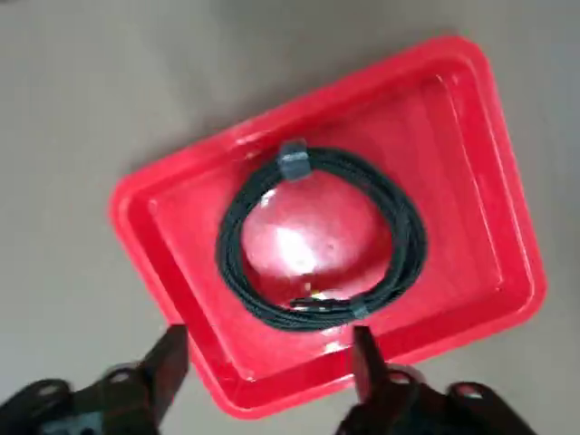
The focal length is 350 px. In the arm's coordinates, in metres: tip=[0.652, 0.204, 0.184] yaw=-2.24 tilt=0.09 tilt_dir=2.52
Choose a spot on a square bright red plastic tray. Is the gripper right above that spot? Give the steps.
Square bright red plastic tray: pixel (453, 181)
Where the gripper would land: (285, 234)
Error right in the image ≈ 0.155 m
Error up in the image ≈ 0.049 m
Image right, in the arm's axes = (cos(yaw), sin(yaw)) = (cos(-2.24), sin(-2.24)) = (-0.620, -0.784)
Image up, in the arm's axes = (-sin(yaw), cos(yaw)) = (0.784, -0.620)
Move = error right × image right + error up × image up = 0.155 × (-0.620, -0.784) + 0.049 × (0.784, -0.620) = (-0.058, -0.152) m
New position = tip + move = (0.652, 0.204) + (-0.058, -0.152) = (0.594, 0.052) m
Length of the move = √((-0.058)² + (-0.152)²) = 0.163 m
Lined up (within 0.02 m)? 0.163 ≥ 0.02, so no
